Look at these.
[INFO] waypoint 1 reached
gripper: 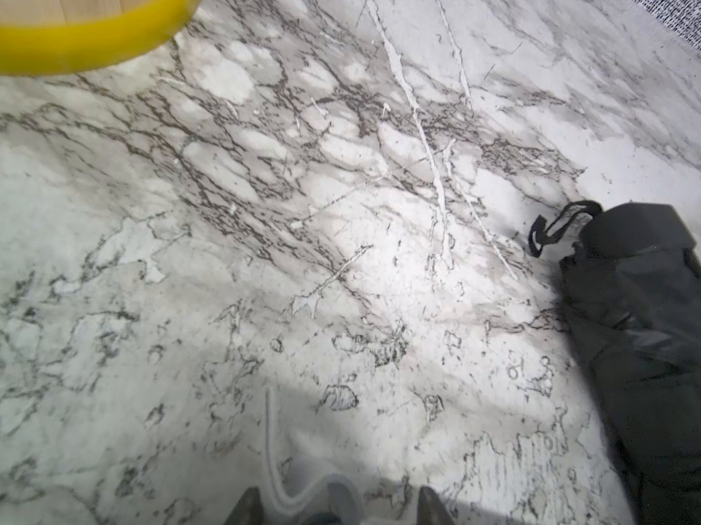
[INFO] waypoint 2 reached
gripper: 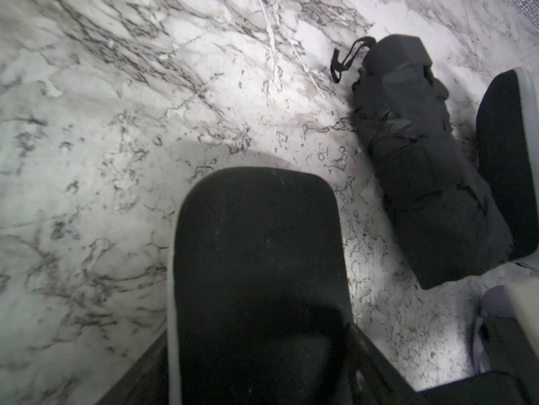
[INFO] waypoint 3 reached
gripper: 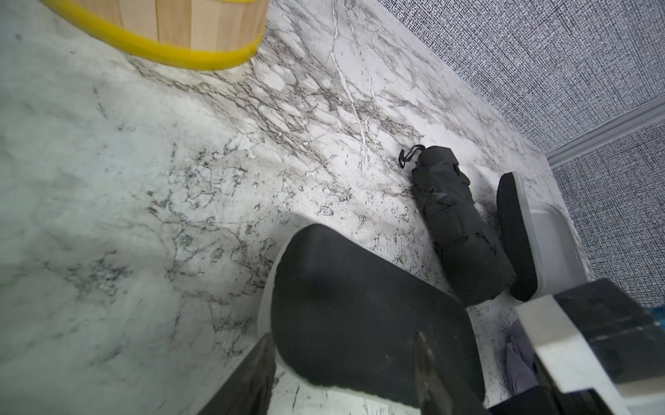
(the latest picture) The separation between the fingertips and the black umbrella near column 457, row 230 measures 0.180 m.
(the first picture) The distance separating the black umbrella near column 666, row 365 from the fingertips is 0.136 m.
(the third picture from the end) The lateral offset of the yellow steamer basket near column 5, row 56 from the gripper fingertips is 0.098 m to the left.
